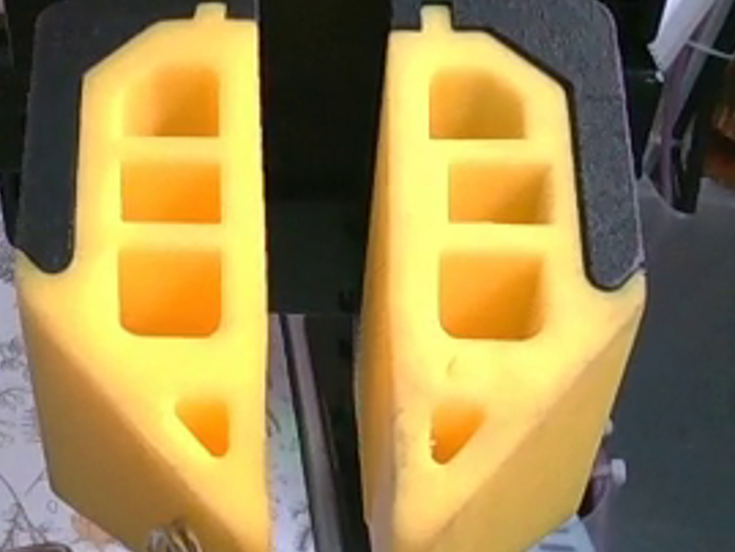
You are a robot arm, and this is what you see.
Pixel (x=730, y=83) and pixel (x=419, y=381) differ in depth, and the closer of them is pixel (x=419, y=381).
The distance from the camera to pixel (x=301, y=504) is 19 inches.
A string stretched from pixel (x=301, y=504) to pixel (x=99, y=386) would measure 16 inches.
Straight-line distance, pixel (x=315, y=146) to pixel (x=730, y=83): 27 inches.
Of the two, pixel (x=99, y=386) and pixel (x=345, y=162), the one nearest the camera is pixel (x=99, y=386).
The camera is separated from pixel (x=315, y=146) by 6 inches.
The camera sees pixel (x=534, y=370) at a depth of 4 inches.
